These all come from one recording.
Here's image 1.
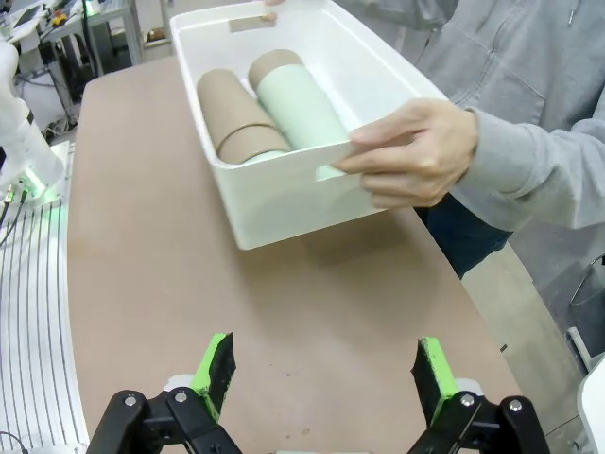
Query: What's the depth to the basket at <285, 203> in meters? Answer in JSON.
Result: {"answer_m": 0.324}
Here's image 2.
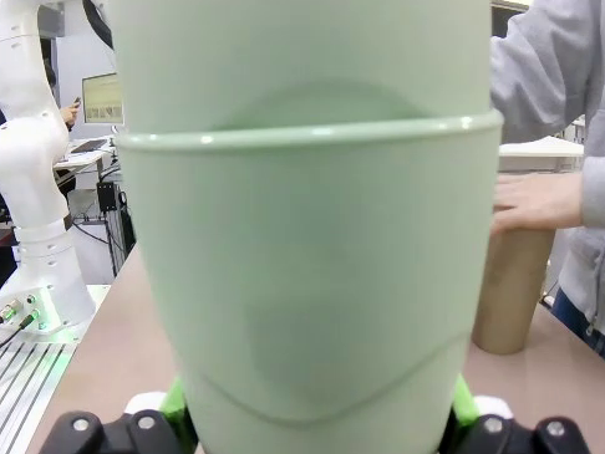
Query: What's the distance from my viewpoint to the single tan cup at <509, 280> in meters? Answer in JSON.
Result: {"answer_m": 0.421}
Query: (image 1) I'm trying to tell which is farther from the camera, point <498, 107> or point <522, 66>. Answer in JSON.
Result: {"answer": "point <498, 107>"}
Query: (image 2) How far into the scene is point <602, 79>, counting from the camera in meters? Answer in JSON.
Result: {"answer_m": 0.451}
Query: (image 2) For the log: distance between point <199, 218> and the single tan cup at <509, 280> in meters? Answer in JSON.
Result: {"answer_m": 0.429}
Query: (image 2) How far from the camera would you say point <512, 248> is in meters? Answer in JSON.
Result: {"answer_m": 0.410}
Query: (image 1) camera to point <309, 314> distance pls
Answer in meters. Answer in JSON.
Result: {"answer_m": 0.466}
